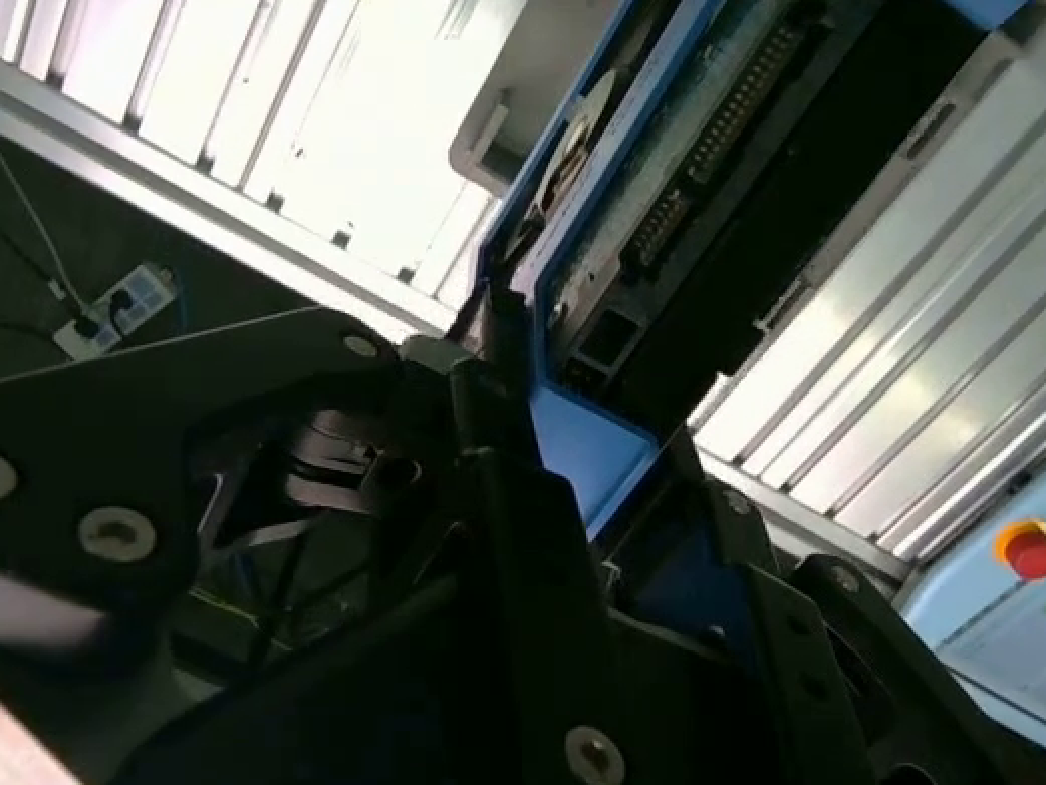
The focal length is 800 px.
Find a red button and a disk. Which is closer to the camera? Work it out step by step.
Red button: at (1030, 549), depth ≈ 47.9 cm
Disk: at (743, 125), depth ≈ 10.3 cm
Compare the depths: 10.3 < 47.9
Answer: disk
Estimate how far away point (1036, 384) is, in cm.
47.7
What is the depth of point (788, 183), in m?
0.102
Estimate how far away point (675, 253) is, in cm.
11.1
